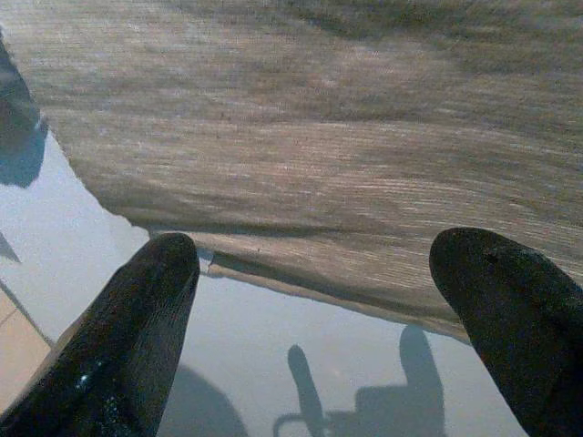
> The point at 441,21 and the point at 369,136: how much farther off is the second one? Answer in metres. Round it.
0.03 m
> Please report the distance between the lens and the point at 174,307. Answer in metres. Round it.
0.08 m
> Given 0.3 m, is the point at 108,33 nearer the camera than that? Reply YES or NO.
YES
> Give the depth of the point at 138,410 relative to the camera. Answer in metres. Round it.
0.06 m
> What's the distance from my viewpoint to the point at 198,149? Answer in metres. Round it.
0.14 m
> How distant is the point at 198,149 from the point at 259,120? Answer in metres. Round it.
0.03 m
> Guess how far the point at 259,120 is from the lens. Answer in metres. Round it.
0.13 m
